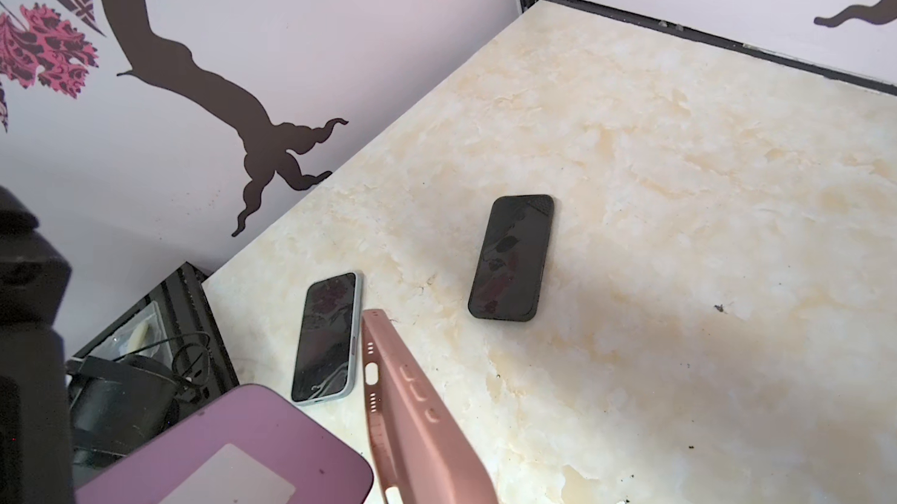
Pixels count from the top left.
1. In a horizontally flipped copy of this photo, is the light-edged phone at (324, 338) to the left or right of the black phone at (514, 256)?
right
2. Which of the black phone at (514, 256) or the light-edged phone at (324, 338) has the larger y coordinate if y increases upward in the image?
the black phone
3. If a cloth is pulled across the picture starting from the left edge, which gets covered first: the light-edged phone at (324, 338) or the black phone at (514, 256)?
the light-edged phone
